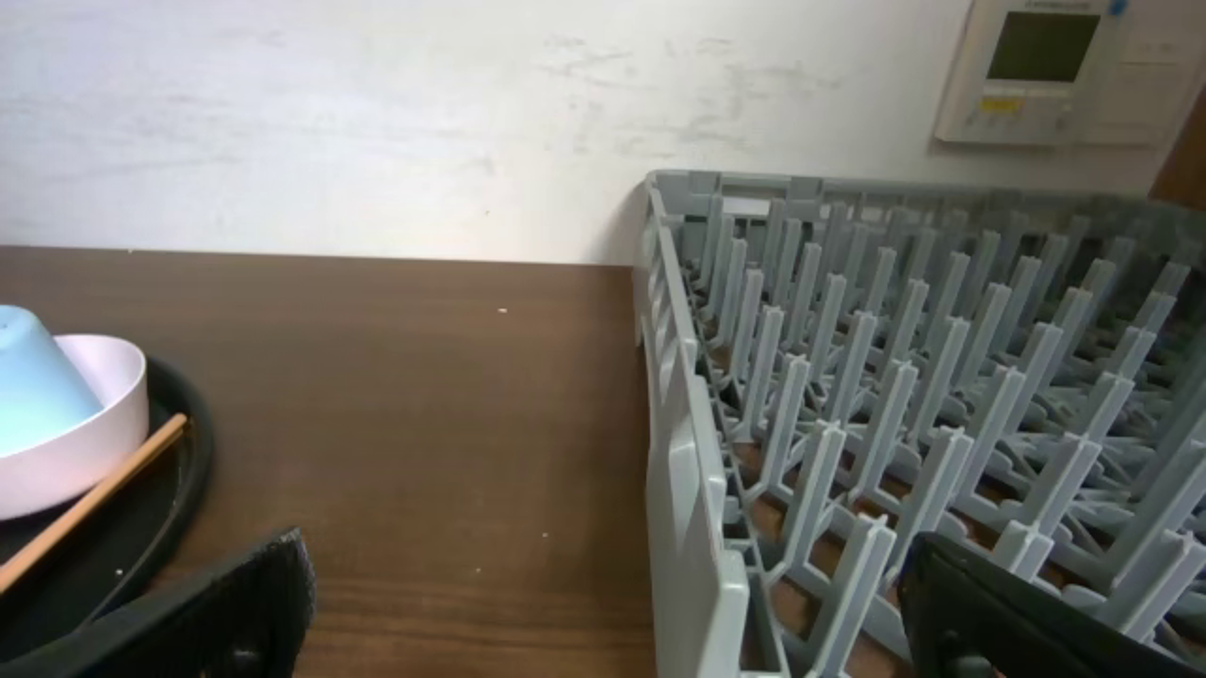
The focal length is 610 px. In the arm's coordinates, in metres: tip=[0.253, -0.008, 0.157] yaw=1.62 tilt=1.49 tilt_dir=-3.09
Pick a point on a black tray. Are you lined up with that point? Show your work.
Black tray: at (72, 590)
Where the gripper would land, going straight down: below the picture
Gap right in the picture ≈ -0.232 m
Gap up in the picture ≈ 0.115 m
Picture right, in the arm's axes = (cos(yaw), sin(yaw)) = (cos(1.62), sin(1.62)) = (-0.049, 0.999)
Picture up, in the arm's axes = (-sin(yaw), cos(yaw)) = (-0.999, -0.049)
Move = gap right × picture right + gap up × picture up = -0.232 × (-0.049, 0.999) + 0.115 × (-0.999, -0.049) = (-0.104, -0.237) m
Goal = tip + move = (0.253, -0.008) + (-0.104, -0.237) = (0.149, -0.245) m
Distance to move = √((-0.104)² + (-0.237)²) = 0.259 m
Lined up (within 0.02 m)? 0.259 ≥ 0.02, so no
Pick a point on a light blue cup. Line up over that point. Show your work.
Light blue cup: at (48, 402)
Where the gripper would land, going straight down: below the picture
Gap right in the picture ≈ -0.273 m
Gap up in the picture ≈ 0.181 m
Picture right, in the arm's axes = (cos(yaw), sin(yaw)) = (cos(1.62), sin(1.62)) = (-0.049, 0.999)
Picture up, in the arm's axes = (-sin(yaw), cos(yaw)) = (-0.999, -0.049)
Move = gap right × picture right + gap up × picture up = -0.273 × (-0.049, 0.999) + 0.181 × (-0.999, -0.049) = (-0.167, -0.282) m
Goal = tip + move = (0.253, -0.008) + (-0.167, -0.282) = (0.086, -0.290) m
Distance to move = √((-0.167)² + (-0.282)²) = 0.328 m
Lined up before the move (within 0.02 m)? 0.328 ≥ 0.02, so no
